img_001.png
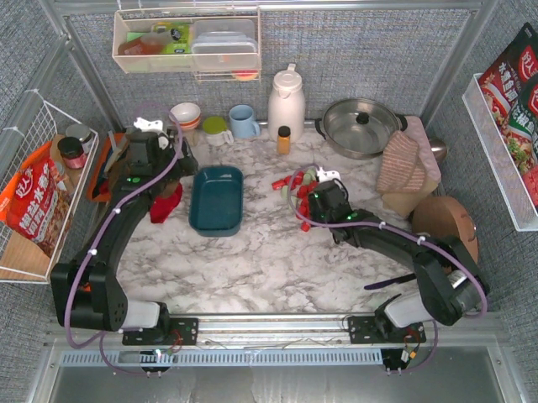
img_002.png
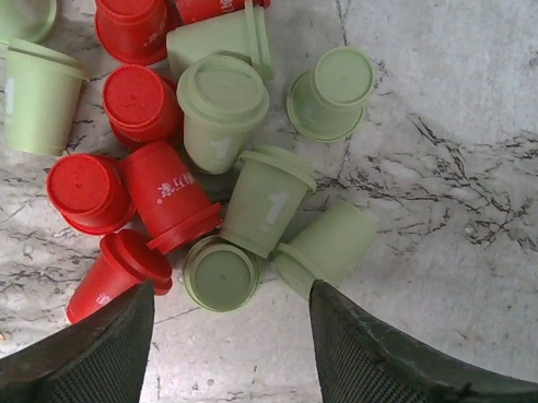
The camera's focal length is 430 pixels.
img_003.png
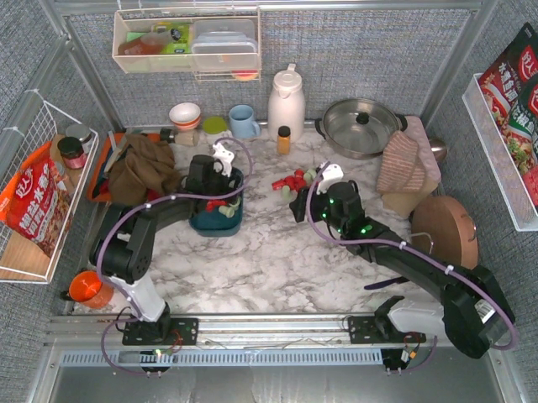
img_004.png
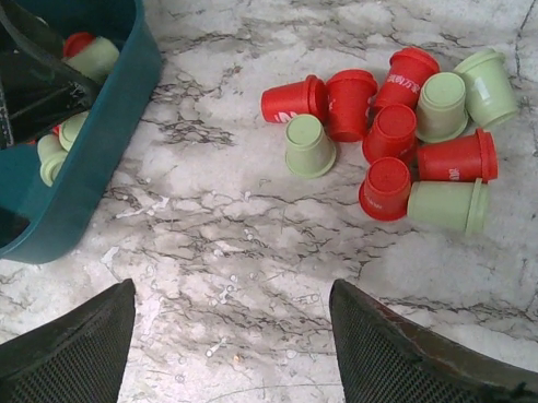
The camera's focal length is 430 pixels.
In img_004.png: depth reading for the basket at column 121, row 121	0.337 m
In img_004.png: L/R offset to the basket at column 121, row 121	0.086 m to the left
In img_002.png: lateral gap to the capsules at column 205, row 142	0.008 m to the left
